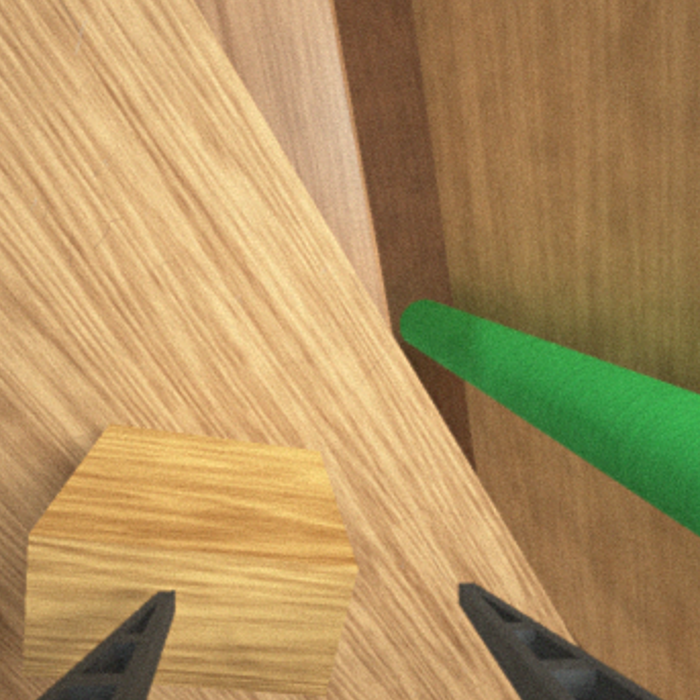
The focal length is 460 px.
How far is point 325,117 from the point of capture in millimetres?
164

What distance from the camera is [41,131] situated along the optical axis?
0.143 m

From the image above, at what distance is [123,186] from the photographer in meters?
0.152

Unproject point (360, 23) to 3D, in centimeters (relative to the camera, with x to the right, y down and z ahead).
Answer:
(0.4, -51.5, 76.2)

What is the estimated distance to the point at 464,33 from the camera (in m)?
0.655

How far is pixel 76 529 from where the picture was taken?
10.9 cm

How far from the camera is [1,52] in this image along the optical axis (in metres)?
0.135

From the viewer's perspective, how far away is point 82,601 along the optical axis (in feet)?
0.361

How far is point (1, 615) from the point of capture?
0.178 meters

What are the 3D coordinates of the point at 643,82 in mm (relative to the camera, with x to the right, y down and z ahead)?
(229, -215, 424)
